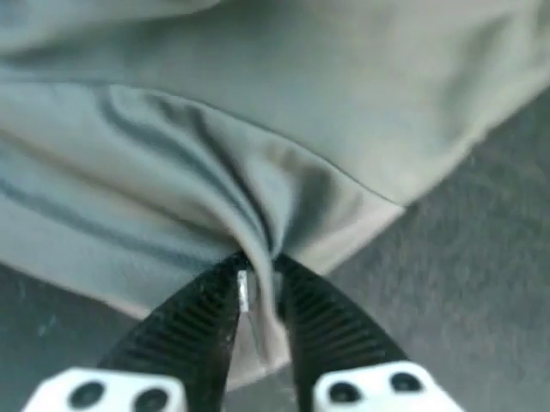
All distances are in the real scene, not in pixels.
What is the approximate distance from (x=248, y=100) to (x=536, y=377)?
14.8 centimetres

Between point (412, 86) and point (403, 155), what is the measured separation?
0.064 ft

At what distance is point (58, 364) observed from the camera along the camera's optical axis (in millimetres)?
152

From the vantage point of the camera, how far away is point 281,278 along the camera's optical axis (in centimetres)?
11.7

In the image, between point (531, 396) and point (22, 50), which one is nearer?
point (22, 50)

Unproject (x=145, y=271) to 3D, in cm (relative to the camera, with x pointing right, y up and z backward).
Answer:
(-4.5, -2.1, -12.6)

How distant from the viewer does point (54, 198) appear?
0.121 m

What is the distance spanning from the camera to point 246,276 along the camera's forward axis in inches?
4.72

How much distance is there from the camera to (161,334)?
0.301 ft

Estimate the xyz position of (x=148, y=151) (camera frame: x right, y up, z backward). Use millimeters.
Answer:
(-40, 16, -115)

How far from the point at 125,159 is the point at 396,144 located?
0.079 meters

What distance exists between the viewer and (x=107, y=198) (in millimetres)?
121

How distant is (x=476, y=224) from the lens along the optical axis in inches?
4.71

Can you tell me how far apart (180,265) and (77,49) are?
0.230ft

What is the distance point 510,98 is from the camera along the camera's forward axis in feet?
0.336

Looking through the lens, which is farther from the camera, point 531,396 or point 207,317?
point 531,396

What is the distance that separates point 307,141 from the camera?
0.114 meters

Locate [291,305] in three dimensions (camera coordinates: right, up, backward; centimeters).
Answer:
(0.2, -2.7, -10.6)

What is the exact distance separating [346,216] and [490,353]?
81 millimetres

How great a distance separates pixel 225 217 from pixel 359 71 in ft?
0.188
